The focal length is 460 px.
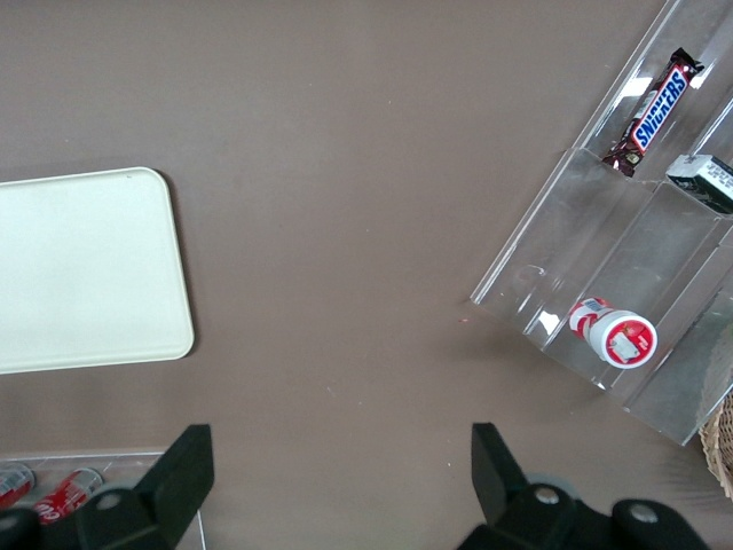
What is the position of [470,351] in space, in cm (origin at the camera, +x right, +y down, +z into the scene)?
(12.9, 10.6, 60.7)

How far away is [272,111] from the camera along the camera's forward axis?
570 mm

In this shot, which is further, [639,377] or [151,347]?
[151,347]

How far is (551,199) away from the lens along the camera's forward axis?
562mm

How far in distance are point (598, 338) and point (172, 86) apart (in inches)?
22.27

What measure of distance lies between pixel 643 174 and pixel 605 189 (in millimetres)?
51

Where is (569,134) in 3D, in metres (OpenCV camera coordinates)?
(0.237, -0.166, 0.552)

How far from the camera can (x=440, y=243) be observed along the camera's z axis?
1.923ft

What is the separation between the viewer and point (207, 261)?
1.998 ft

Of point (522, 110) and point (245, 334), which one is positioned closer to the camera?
point (522, 110)

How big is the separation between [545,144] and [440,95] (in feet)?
0.466

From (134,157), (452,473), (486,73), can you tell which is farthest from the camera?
(452,473)

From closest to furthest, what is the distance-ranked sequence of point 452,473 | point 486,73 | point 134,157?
point 486,73, point 134,157, point 452,473

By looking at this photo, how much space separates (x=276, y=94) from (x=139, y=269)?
29.6 cm

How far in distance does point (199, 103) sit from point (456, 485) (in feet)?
2.025

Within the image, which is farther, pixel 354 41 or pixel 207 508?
pixel 207 508

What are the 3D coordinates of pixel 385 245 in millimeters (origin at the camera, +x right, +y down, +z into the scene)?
(15, -33, 591)

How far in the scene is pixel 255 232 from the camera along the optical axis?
1.963 ft

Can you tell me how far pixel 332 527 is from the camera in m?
0.665

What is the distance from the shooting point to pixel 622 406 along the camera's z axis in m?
0.598

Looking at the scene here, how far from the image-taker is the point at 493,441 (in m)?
0.122

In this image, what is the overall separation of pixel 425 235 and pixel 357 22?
26.9cm

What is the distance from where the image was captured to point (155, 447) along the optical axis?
0.671 metres
